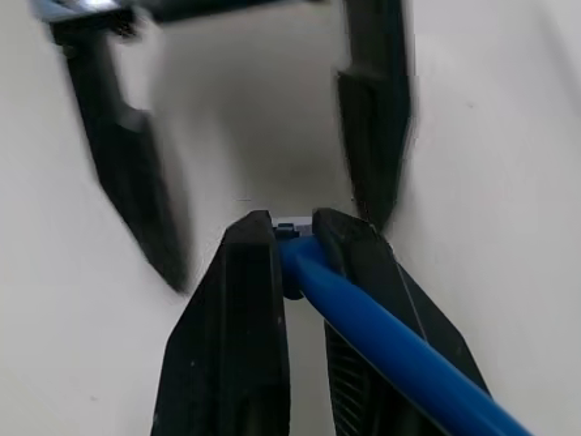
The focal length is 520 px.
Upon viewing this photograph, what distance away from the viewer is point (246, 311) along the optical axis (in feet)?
0.217

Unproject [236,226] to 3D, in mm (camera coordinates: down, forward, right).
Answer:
(1, 85, -9)

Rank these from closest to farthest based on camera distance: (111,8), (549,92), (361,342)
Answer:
(361,342)
(111,8)
(549,92)

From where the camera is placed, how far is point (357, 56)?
0.136 m

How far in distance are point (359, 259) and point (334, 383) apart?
20 mm

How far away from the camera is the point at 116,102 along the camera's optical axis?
0.126 meters

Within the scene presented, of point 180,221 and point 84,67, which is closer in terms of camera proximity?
point 84,67

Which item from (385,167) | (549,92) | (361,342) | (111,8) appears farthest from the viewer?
(549,92)

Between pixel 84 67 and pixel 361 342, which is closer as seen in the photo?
pixel 361 342

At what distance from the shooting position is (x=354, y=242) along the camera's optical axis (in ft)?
0.258

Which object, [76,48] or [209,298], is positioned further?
[76,48]

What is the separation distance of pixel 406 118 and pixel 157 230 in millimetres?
72

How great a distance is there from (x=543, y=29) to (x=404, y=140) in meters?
0.110

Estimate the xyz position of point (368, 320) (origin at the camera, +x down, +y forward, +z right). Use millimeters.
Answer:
(12, 65, 9)

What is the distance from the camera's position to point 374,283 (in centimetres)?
7.1

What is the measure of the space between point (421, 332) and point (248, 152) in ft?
0.378

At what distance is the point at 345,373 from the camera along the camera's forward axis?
0.073 meters

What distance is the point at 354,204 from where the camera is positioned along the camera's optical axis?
0.531 feet

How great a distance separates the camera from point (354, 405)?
0.069m

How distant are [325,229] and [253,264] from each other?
0.052ft

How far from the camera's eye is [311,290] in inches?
2.94

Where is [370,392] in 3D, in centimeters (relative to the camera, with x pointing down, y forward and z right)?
(2.1, 6.4, 0.9)

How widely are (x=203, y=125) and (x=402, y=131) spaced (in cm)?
7.0
